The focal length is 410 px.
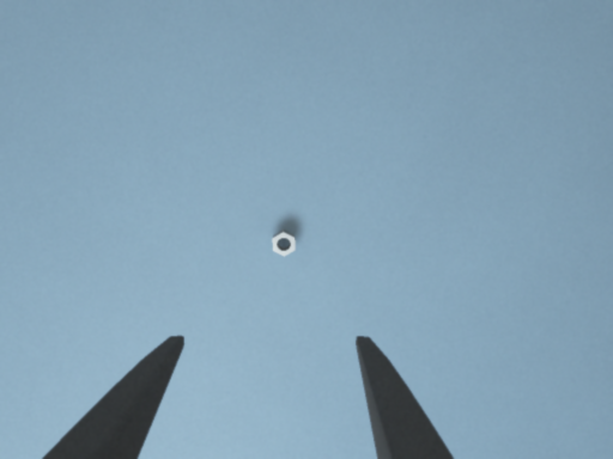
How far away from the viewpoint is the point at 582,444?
29.8 cm

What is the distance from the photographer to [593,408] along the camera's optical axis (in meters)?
0.289

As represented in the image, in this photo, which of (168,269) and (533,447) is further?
(533,447)

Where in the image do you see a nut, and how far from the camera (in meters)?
[279, 248], 0.243 meters

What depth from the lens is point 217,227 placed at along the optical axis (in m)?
0.243

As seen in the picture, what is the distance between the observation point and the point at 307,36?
0.215 metres

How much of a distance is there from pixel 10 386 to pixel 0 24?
218 millimetres

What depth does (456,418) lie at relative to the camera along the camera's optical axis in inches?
11.35

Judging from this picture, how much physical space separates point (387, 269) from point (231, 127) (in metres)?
0.124

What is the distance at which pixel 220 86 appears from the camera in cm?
22.0

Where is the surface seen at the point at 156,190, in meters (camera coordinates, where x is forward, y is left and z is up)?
(0.236, 0.085, 0.022)

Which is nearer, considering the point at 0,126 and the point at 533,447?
the point at 0,126

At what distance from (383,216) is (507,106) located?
0.090m

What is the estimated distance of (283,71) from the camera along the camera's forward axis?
0.219 meters

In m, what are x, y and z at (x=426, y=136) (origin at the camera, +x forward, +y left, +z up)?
(0.231, -0.067, 0.052)

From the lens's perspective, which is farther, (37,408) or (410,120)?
(37,408)

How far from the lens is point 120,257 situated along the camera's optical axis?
24.7 centimetres

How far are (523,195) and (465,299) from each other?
7.2cm
